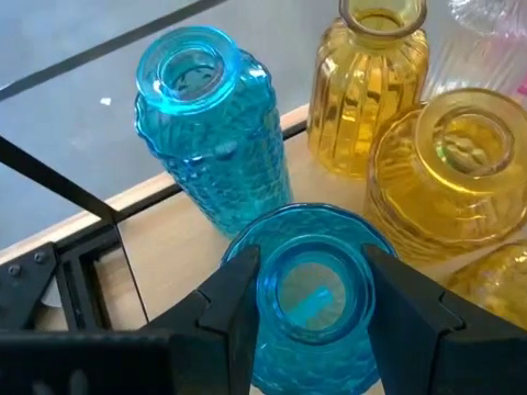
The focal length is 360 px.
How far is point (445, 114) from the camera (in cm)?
13.7
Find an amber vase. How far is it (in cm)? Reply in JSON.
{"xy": [373, 49], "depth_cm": 15.4}
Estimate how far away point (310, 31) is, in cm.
149.8
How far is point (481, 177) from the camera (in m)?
0.129
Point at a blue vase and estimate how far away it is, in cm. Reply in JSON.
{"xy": [208, 120], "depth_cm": 11.7}
